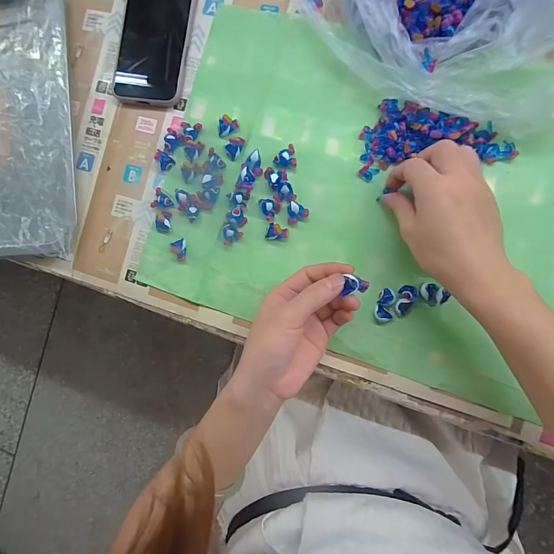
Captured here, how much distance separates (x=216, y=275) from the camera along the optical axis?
1.114ft

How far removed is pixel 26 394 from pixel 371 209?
1424mm

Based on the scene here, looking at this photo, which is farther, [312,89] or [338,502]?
[312,89]

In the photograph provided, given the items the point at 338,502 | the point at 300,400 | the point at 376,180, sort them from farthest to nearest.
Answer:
the point at 300,400, the point at 376,180, the point at 338,502

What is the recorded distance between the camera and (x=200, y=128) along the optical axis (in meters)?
0.34

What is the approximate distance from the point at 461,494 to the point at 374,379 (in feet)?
0.51

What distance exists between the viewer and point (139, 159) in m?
0.35

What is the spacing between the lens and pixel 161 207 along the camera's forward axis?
0.34 meters

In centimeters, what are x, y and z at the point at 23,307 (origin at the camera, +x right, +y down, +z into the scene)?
(-97.3, 11.6, 117.6)

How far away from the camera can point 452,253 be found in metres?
0.26

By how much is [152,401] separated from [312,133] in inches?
42.00

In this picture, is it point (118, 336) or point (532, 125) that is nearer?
point (532, 125)

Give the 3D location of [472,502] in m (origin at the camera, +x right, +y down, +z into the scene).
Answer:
(0.192, 0.226, 0.367)

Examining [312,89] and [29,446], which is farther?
[29,446]

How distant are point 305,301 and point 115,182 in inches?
9.80

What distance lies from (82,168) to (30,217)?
0.08m

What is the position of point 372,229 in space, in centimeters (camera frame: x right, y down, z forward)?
(8.7, -4.5, 33.1)

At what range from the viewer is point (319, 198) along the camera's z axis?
337mm

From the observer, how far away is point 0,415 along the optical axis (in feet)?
3.85

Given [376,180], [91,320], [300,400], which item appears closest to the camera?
[376,180]

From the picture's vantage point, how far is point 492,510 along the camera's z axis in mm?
376

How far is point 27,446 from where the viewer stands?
1.18 meters

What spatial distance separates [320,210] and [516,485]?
349mm
